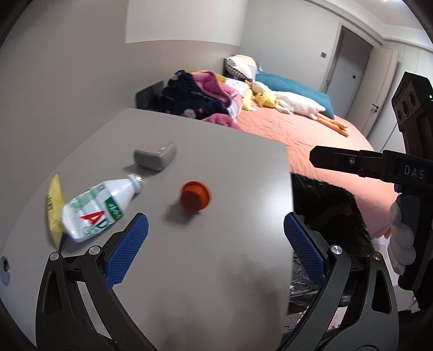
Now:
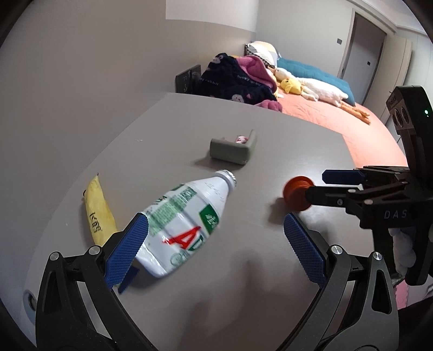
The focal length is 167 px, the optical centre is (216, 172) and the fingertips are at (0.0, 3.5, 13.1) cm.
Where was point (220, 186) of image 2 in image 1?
[126, 185]
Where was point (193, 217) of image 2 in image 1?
[101, 204]
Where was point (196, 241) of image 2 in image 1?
[101, 221]
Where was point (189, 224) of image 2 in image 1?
[97, 208]
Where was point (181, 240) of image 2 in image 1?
[91, 218]
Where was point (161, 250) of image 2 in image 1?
[79, 222]
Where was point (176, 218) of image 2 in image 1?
[90, 203]
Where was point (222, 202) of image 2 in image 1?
[125, 197]
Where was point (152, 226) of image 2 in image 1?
[77, 206]
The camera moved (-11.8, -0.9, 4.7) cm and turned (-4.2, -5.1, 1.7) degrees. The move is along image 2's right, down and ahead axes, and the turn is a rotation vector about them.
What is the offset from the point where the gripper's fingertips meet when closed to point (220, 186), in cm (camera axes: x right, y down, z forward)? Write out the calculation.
In image 1: (126, 185)
Lens distortion: too large to triangulate
Depth by eye ≈ 18.4 cm
Right of the camera = (x - centre x) · depth / focal length = (220 - 216) · 18.4 / 167 = 0.4 cm
Down from the camera = (y - centre y) · depth / focal length = (186 - 172) · 18.4 / 167 = 1.5 cm
Offset = (right, down, depth) - fingertips = (0.4, 1.5, 18.4) - (0.0, 3.5, 13.1) = (0.4, -2.0, 5.3) cm
Between the fingers? no
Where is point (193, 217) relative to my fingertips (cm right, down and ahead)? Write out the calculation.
In image 1: (101, 204)
Lens distortion: too large to triangulate
Depth by eye ≈ 15.4 cm
Right of the camera ≈ -2.2 cm
Down from the camera ≈ 4.3 cm
Offset = (right, down, depth) - fingertips = (-2.2, 4.3, 15.4) - (0.0, 3.5, 13.1) = (-2.2, 0.8, 2.3) cm
Between the fingers? no
